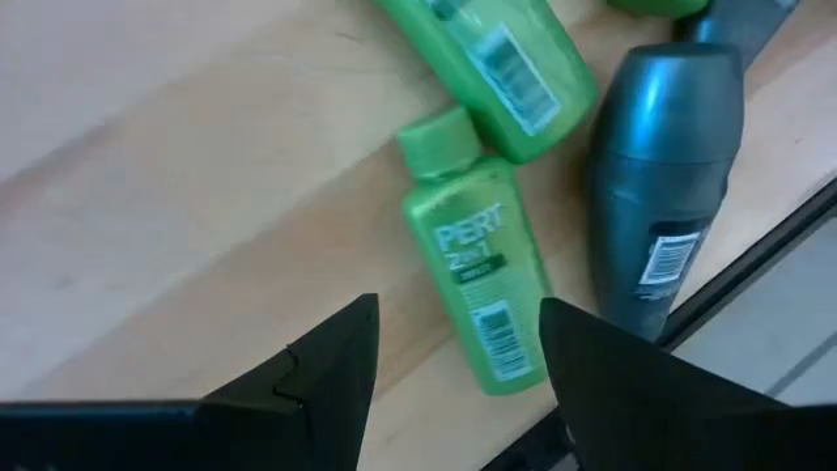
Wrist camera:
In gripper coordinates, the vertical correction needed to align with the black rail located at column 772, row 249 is 0.9 inches down.
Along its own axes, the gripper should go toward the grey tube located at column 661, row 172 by 2.5 inches right and 1.2 inches up.
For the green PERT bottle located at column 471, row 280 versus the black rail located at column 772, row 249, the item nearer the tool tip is the green PERT bottle.
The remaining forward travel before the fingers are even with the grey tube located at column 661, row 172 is 1.4 inches.
